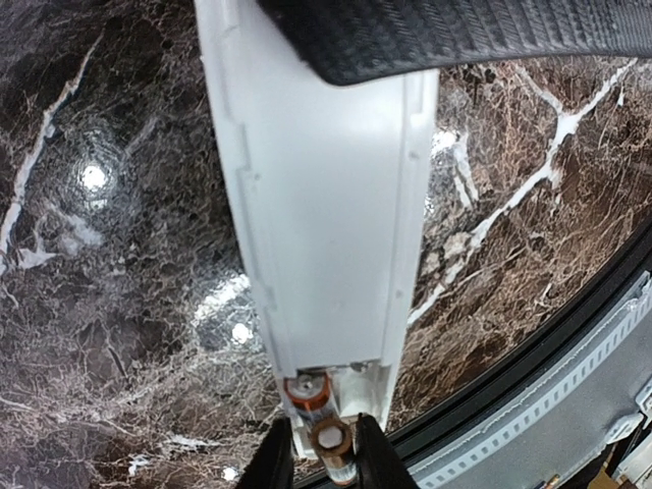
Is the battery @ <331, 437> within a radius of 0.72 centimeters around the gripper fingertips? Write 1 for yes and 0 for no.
0
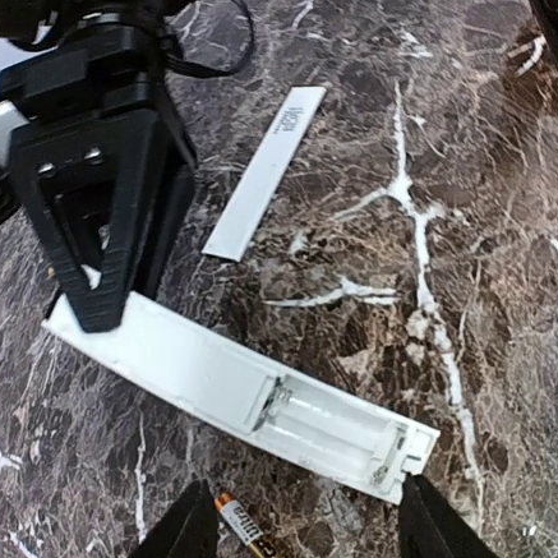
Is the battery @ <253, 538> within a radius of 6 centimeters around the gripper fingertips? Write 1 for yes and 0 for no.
0
